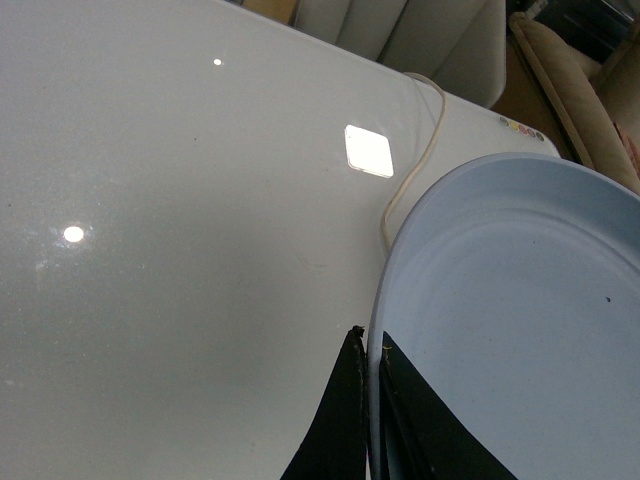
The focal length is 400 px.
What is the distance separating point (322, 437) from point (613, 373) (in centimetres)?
13.1

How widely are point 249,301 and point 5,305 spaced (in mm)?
177

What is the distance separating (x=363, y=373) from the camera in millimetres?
81

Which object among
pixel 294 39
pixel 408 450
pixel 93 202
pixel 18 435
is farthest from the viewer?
pixel 294 39

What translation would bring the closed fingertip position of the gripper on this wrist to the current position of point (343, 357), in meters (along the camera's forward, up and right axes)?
(-0.016, -0.002, -0.004)

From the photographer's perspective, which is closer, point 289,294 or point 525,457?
point 525,457

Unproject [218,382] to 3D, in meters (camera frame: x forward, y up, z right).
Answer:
(0.317, -0.109, -0.081)

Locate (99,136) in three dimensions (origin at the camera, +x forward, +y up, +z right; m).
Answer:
(0.370, 0.102, -0.206)

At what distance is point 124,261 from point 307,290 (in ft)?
0.544

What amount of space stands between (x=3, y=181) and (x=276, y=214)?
0.232m

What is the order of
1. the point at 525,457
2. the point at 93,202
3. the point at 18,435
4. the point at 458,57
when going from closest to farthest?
the point at 525,457
the point at 18,435
the point at 93,202
the point at 458,57

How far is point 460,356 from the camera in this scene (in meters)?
0.127

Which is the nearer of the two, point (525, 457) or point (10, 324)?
point (525, 457)

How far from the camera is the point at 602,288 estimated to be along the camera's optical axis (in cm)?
16.2

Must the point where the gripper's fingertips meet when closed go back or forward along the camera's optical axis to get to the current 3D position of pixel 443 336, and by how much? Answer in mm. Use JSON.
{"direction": "forward", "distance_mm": 26}

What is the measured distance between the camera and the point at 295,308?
1.243ft

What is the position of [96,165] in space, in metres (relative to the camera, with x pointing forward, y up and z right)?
(0.355, 0.072, -0.201)

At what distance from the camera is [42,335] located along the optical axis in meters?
0.277

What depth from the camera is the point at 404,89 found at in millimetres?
657

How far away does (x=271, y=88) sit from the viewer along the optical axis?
512 mm

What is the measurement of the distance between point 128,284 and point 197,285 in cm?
5.4

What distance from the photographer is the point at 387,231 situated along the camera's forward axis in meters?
0.478

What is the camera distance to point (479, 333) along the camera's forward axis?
133 millimetres

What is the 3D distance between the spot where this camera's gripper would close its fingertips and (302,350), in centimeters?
27.2

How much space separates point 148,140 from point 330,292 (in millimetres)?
236

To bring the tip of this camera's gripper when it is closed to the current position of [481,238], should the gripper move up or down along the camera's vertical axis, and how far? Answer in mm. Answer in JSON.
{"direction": "up", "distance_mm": 24}

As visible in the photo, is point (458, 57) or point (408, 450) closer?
point (408, 450)
